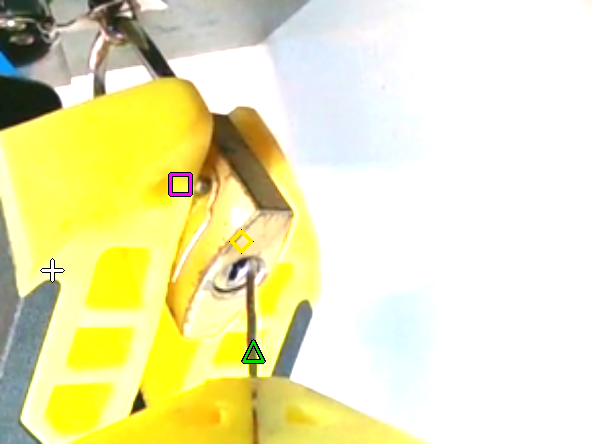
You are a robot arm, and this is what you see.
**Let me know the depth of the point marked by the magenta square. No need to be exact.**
11 cm

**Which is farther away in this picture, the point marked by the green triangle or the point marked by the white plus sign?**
the point marked by the green triangle

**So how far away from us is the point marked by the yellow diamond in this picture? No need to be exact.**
11 cm

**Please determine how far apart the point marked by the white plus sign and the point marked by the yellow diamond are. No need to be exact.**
3 cm

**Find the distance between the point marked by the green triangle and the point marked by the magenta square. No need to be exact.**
3 cm

